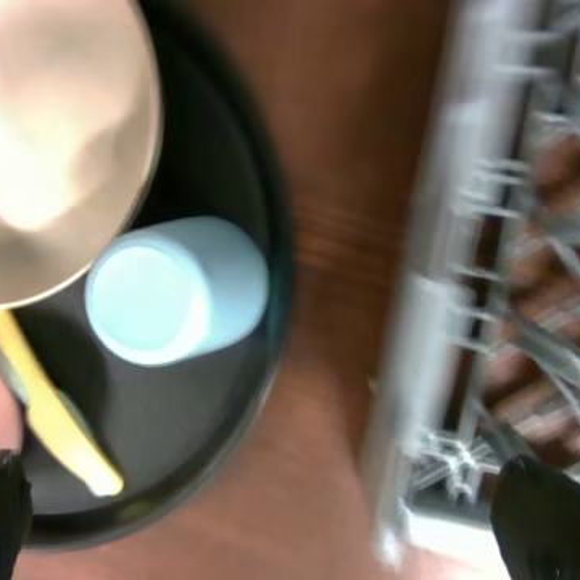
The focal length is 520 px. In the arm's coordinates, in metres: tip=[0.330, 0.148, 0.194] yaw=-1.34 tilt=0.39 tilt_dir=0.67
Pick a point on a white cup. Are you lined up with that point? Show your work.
White cup: pixel (178, 279)
Going straight down, the gripper lands at: (326, 325)
Offset right in the picture ≈ -0.055 m
Offset up in the picture ≈ 0.029 m
Picture right, in the arm's axes = (cos(yaw), sin(yaw)) = (cos(-1.34), sin(-1.34)) = (0.229, -0.973)
Picture up, in the arm's axes = (-sin(yaw), cos(yaw)) = (0.973, 0.229)
Move = offset right × picture right + offset up × picture up = -0.055 × (0.229, -0.973) + 0.029 × (0.973, 0.229) = (0.016, 0.060) m
Target = tip + move = (0.330, 0.148) + (0.016, 0.060) = (0.346, 0.208) m
Distance to move = √(0.016² + 0.060²) = 0.062 m
Lined up (within 0.02 m)? 0.062 ≥ 0.02, so no
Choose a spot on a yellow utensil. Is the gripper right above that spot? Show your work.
Yellow utensil: pixel (57, 427)
Going straight down, the gripper lands at: (326, 325)
Offset right in the picture ≈ -0.160 m
Offset up in the picture ≈ -0.066 m
Picture right, in the arm's axes = (cos(yaw), sin(yaw)) = (cos(-1.34), sin(-1.34)) = (0.229, -0.973)
Picture up, in the arm's axes = (-sin(yaw), cos(yaw)) = (0.973, 0.229)
Move = offset right × picture right + offset up × picture up = -0.160 × (0.229, -0.973) + (-0.066) × (0.973, 0.229) = (-0.101, 0.141) m
Target = tip + move = (0.330, 0.148) + (-0.101, 0.141) = (0.229, 0.289) m
Distance to move = √((-0.101)² + 0.141²) = 0.173 m
Lined up (within 0.02 m)? 0.173 ≥ 0.02, so no
